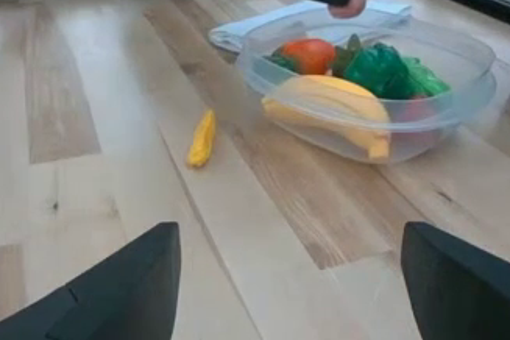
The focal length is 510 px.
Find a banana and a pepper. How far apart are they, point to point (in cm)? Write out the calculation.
Banana: at (328, 91), depth: about 31.1 cm
Pepper: at (376, 70), depth: about 35.9 cm
Gap in the image plane: about 4.7 cm
Depth gap = 35.9 - 31.1 = 4.8 cm
Distance = sqrt(gap in the image plane^2 + depth gap^2) = sqrt(4.7^2 + 4.8^2) = 6.7 cm
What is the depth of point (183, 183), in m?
0.312
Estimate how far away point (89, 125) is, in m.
0.367
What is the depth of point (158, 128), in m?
0.365
